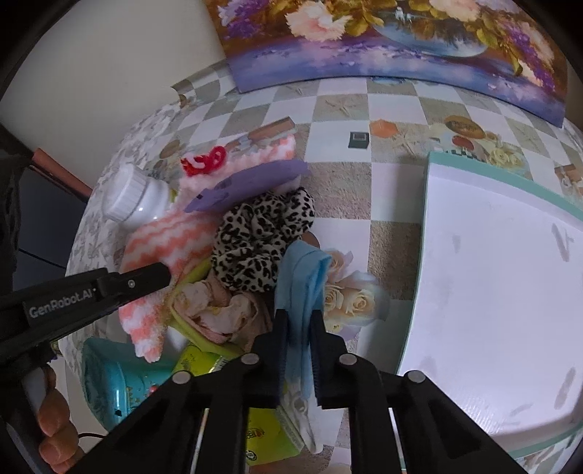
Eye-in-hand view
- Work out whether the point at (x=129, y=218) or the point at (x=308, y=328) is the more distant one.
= point at (x=129, y=218)
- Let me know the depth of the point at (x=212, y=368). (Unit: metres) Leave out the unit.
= 0.134
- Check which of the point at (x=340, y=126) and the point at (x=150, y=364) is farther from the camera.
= point at (x=340, y=126)
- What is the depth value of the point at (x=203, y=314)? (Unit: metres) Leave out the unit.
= 0.133
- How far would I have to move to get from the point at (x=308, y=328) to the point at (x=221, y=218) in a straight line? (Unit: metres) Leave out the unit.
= 0.113
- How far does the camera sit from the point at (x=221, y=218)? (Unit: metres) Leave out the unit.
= 0.174
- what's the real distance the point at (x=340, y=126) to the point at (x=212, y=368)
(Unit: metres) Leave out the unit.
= 0.256
